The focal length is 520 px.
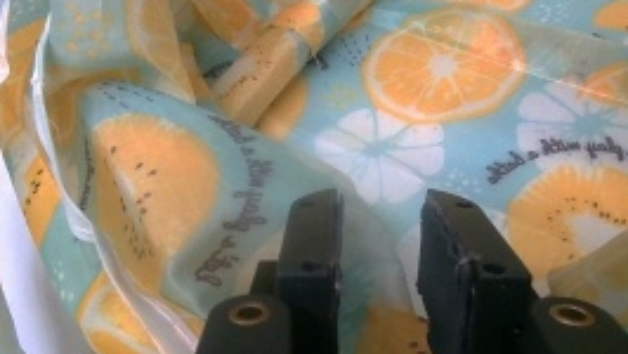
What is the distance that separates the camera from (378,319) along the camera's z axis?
0.109m

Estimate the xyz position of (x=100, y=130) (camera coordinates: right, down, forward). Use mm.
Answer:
(-49, -10, 121)

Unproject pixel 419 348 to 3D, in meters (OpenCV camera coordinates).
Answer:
(0.022, 0.036, 0.105)

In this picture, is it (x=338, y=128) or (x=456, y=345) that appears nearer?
(x=456, y=345)

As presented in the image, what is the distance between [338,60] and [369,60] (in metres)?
0.011

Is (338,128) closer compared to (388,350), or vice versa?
(388,350)

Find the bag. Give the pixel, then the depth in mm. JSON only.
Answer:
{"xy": [445, 60], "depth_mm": 179}

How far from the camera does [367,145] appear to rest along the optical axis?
0.538ft

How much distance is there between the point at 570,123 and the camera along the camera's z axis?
15.4cm

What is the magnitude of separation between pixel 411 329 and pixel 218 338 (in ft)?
0.182

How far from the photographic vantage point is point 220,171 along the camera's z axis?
4.89 inches

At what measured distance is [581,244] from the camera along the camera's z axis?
130mm

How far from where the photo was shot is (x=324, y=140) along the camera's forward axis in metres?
0.168

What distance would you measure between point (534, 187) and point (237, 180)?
0.084 m

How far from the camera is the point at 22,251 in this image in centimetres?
16.7

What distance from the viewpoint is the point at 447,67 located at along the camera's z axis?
0.581 feet

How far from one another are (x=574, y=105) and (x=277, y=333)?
0.132 m

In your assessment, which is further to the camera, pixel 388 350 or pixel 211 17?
pixel 211 17
